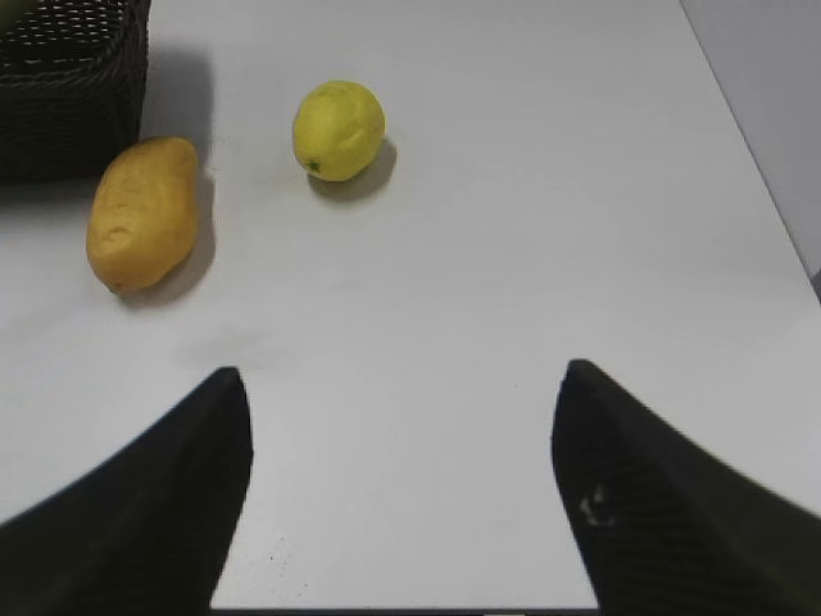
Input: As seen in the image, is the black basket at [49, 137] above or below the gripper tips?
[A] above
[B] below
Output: A
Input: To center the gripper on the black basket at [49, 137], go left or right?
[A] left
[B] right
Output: A
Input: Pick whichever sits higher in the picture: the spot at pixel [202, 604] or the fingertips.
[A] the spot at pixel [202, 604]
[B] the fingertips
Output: B
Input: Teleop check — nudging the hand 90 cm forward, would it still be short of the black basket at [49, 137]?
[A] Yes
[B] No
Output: B
